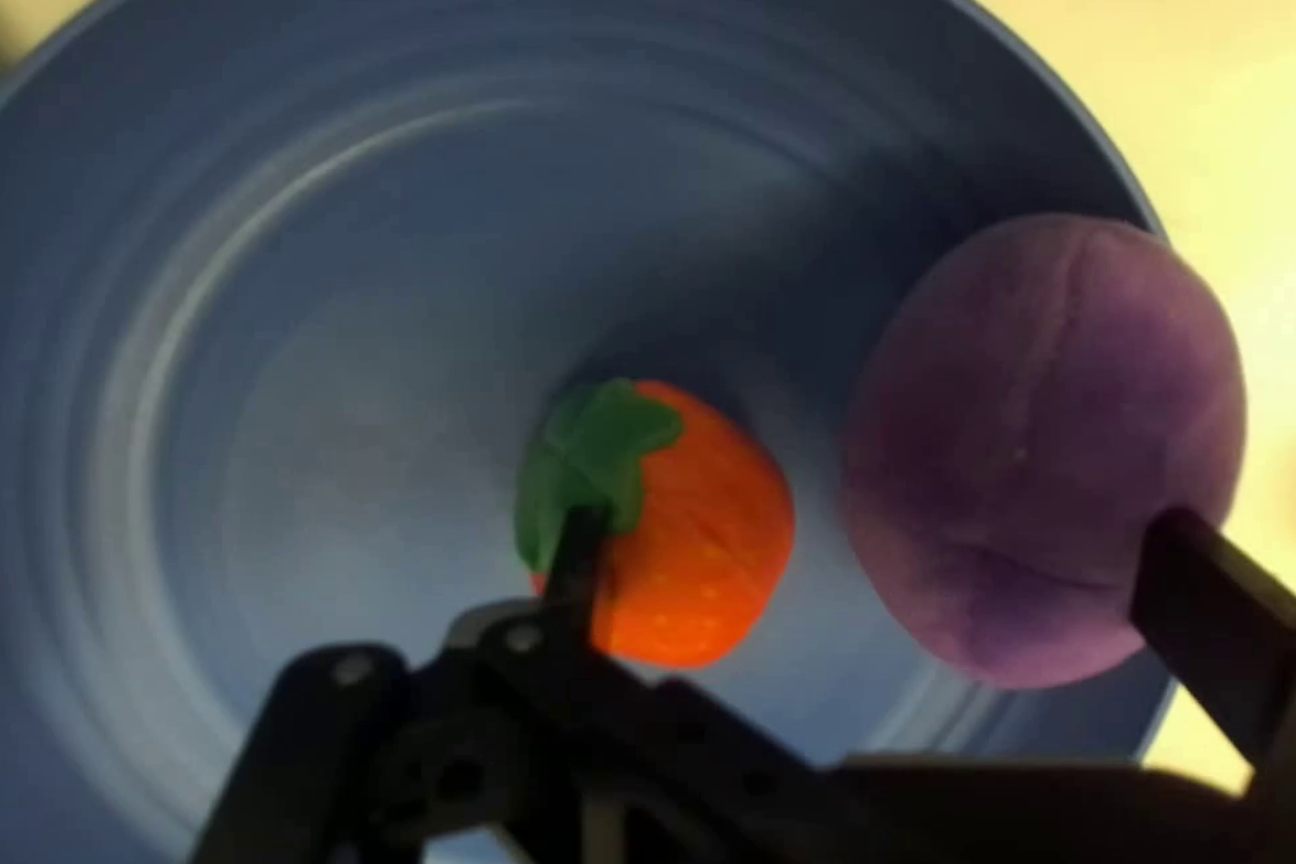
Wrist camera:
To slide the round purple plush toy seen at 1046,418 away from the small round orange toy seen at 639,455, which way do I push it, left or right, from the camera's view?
right
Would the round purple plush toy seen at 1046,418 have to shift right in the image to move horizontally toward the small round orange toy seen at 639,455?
no
